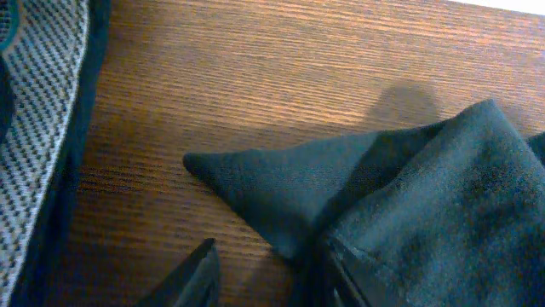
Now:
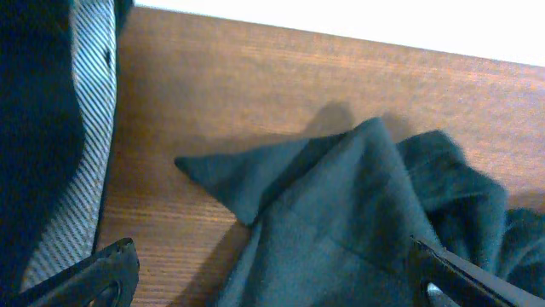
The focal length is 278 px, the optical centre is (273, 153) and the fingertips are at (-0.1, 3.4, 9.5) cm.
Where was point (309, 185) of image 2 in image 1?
[388, 204]
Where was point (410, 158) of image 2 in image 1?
out of view
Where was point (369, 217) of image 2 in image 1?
[498, 261]
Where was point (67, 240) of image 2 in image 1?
out of view
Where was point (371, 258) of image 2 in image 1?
out of view
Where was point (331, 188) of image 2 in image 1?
[423, 211]
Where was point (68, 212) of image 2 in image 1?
out of view
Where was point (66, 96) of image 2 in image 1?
out of view
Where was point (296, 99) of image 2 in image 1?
[360, 77]
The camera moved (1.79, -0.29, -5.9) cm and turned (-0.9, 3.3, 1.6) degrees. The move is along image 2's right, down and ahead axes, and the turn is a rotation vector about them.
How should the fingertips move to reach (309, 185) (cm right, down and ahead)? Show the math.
Same point in image 1: (388, 204)
Lens distortion: small
Without the rotation = (388, 204) rotated by (0.9, -3.3, -1.6) degrees = (371, 196)
Disparity in x = 371 - 309 = 62 px
Pixels from centre = 371 - 273 = 98 px
Depth = (focal length * move right - pixels from centre * move ahead) / disparity = (278 * 1.79 - 98 * (-5.9)) / 62 = (497.62 - (-578.2)) / 62 = 1075.82 / 62 = 17.4 cm
Right of the camera = (x - centre x) * depth / focal length = (309 - 273) * 17.4 / 278 = 2.3 cm
Down from the camera = (y - centre y) * depth / focal length = (185 - 153) * 17.4 / 278 = 2.0 cm
Offset = (right, down, depth) - fingertips = (2.3, 2.0, 17.4) - (-0.1, 3.4, 9.5) = (2.4, -1.4, 7.9) cm
Between the fingers? no
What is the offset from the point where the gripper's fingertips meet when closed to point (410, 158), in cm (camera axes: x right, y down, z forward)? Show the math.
Same point in image 1: out of view, so can't triangulate
Depth by eye ~ 17.9 cm
Right of the camera = (x - centre x) * depth / focal length = (410 - 273) * 17.9 / 278 = 8.8 cm
Down from the camera = (y - centre y) * depth / focal length = (158 - 153) * 17.9 / 278 = 0.3 cm
Offset = (right, down, depth) - fingertips = (8.8, 0.3, 17.9) - (-0.1, 3.4, 9.5) = (8.9, -3.1, 8.4) cm
Between the fingers? no
